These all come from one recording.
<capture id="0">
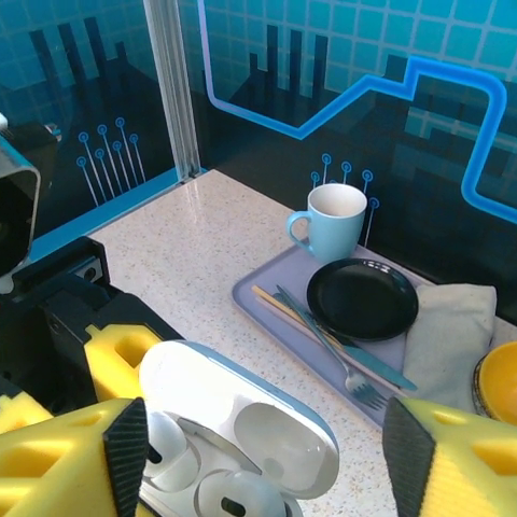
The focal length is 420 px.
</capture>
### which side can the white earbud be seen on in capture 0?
Left.

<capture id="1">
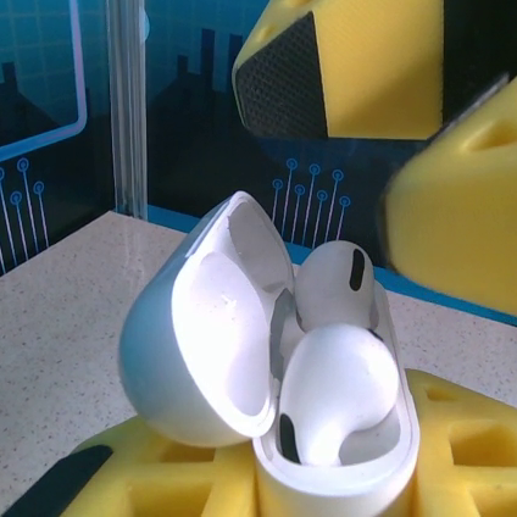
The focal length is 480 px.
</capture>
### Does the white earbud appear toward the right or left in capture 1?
Right.

